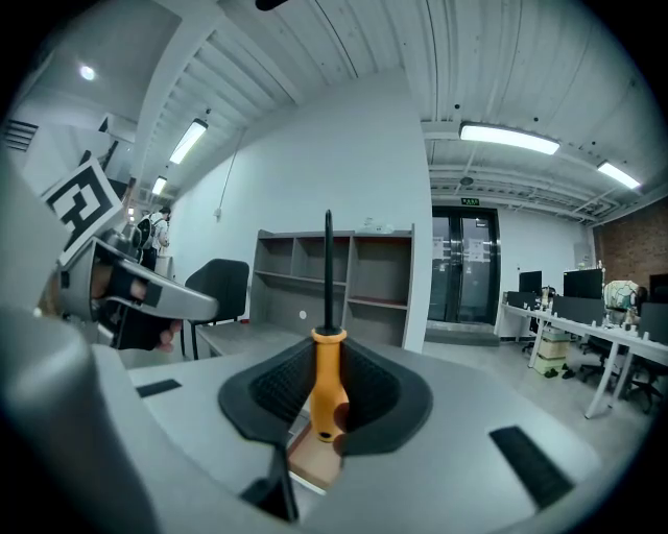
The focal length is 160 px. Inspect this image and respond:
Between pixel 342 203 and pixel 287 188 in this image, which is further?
pixel 287 188

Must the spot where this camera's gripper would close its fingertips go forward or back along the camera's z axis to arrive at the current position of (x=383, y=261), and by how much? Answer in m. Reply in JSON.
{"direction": "forward", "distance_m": 0.617}

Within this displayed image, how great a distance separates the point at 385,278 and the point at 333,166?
2.447ft

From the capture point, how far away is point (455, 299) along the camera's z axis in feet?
8.646

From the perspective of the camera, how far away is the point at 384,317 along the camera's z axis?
699mm

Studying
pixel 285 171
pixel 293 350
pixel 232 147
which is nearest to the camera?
pixel 293 350

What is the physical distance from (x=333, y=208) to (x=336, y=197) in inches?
2.58

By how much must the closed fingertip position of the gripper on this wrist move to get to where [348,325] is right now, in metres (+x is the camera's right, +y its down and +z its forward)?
(0.080, 0.235, 0.586)

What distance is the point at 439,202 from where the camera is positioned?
2.777 metres

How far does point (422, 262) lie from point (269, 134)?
1.789 meters

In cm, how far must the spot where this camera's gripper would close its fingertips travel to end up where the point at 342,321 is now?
58.2

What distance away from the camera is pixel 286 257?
0.971m

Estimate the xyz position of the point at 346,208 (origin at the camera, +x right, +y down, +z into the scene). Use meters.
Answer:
(0.075, -0.303, 0.829)

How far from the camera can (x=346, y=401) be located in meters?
0.097

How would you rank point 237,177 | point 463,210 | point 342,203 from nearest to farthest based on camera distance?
point 342,203 < point 237,177 < point 463,210

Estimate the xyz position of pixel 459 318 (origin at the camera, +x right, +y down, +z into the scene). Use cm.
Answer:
(255.1, 110.7, 254.8)

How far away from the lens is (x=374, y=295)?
72.5cm

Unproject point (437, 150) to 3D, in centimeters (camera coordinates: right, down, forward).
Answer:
(144.1, -154.2, 163.4)

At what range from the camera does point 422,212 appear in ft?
2.173

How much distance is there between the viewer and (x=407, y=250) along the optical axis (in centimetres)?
67.9

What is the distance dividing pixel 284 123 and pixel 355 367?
187.3cm

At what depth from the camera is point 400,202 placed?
0.709 meters

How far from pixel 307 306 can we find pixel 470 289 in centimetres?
333.1

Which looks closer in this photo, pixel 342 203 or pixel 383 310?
pixel 383 310

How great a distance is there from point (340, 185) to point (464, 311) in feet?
11.134

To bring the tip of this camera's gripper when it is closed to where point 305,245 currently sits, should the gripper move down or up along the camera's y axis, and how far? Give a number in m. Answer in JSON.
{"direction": "up", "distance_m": 0.155}

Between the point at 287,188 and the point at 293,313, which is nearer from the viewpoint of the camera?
the point at 293,313
